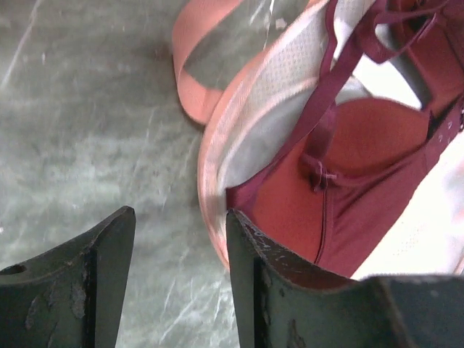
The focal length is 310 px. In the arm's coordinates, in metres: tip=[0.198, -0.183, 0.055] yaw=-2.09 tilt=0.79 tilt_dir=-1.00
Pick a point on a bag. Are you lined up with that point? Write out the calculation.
Bag: at (206, 169)
Going straight down, the gripper lands at: (151, 190)
Error right in the picture ≈ 0.025 m
Error up in the picture ≈ 0.014 m
Picture right, in the arm's axes = (cos(yaw), sin(yaw)) = (cos(-2.09), sin(-2.09)) = (-0.496, -0.868)
Picture up, in the arm's axes = (-sin(yaw), cos(yaw)) = (0.868, -0.496)
Move = error right × picture right + error up × picture up = 0.025 × (-0.496, -0.868) + 0.014 × (0.868, -0.496) = (0.000, -0.029) m
New position = tip + move = (0.198, -0.183) + (0.000, -0.029) = (0.198, -0.212) m
Distance to move = √(0.000² + (-0.029)²) = 0.029 m
Lined up (within 0.02 m)? 0.029 ≥ 0.02, so no
